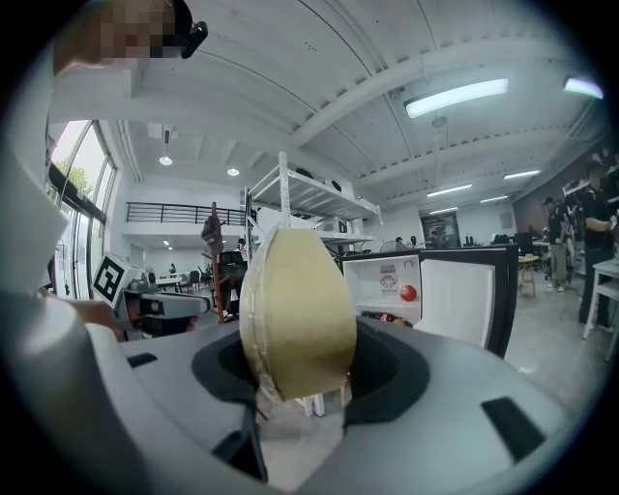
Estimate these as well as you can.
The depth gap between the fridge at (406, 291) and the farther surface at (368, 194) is 3.05 m.
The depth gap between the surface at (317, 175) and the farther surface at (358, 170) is 0.40 m.
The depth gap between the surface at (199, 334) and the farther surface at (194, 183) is 4.49 m.
